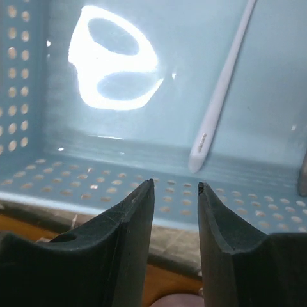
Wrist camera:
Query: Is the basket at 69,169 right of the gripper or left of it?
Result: left
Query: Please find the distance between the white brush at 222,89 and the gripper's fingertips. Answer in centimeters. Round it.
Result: 13
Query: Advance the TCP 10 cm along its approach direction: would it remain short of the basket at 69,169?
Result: Nope
